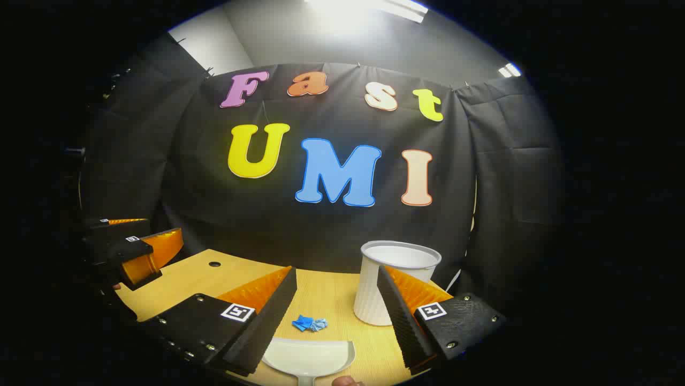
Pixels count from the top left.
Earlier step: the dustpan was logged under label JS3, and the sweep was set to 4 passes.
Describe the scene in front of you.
A light wooden table stands before a black cloth backdrop with colourful letters spelling "Fast UMI". On the table are a white bin, a small pile of blue pieces and a pale dustpan. Black and orange gripper fingers with square markers reach into view from below, and another similar gripper is partly visible at the left.
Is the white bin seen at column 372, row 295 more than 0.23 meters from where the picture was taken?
Yes.
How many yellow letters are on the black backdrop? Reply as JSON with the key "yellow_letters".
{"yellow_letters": 2}
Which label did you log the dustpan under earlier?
The dustpan was logged under label JS3.
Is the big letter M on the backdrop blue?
Yes, it's blue.
